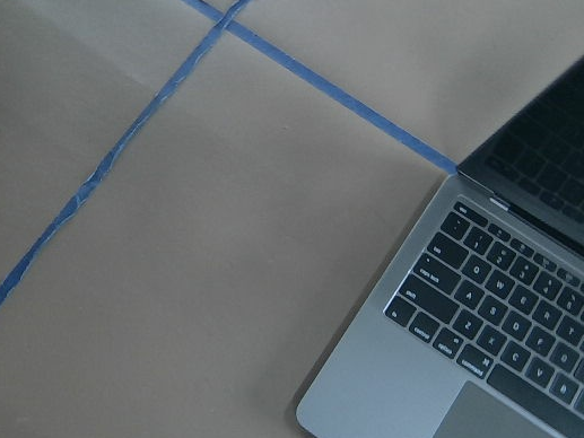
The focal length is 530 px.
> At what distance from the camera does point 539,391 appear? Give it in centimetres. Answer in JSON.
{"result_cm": 36.1}
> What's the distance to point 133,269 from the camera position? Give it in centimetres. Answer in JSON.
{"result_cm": 37.2}
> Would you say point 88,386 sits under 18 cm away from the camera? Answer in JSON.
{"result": false}
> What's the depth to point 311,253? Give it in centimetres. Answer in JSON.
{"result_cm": 38.1}
